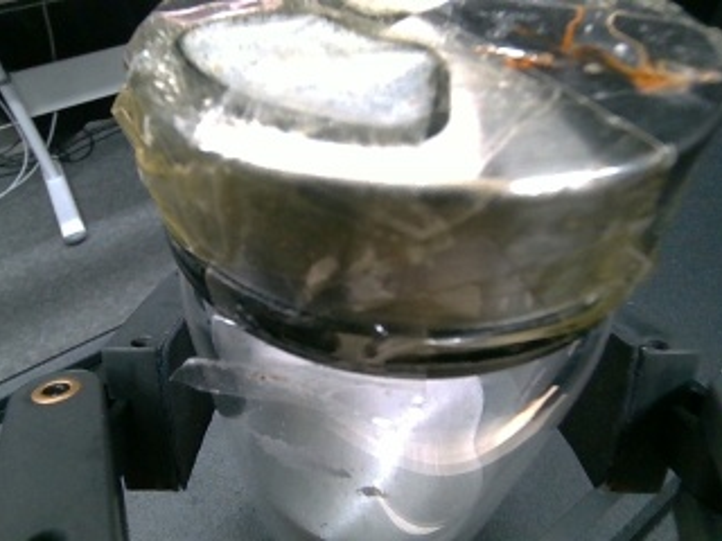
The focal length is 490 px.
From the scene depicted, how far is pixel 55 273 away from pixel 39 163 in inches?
17.55

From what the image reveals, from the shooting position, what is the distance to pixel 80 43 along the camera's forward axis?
1430 millimetres

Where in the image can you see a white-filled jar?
(393,280)

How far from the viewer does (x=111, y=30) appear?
1452 mm

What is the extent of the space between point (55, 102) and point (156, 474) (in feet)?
5.681

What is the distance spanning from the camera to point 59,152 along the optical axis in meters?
1.653

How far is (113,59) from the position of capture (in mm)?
1459

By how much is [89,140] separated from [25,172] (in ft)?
0.820

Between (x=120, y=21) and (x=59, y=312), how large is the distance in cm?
90.7

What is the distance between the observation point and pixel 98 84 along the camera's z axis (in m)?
1.477

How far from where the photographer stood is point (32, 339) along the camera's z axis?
1.158 meters

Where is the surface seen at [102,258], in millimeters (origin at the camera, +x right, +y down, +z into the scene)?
(-740, -35, 1353)

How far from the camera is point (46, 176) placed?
1.527 meters

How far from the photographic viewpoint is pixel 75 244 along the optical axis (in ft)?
4.552

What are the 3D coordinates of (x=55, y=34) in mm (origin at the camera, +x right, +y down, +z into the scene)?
(-905, -698, 1384)
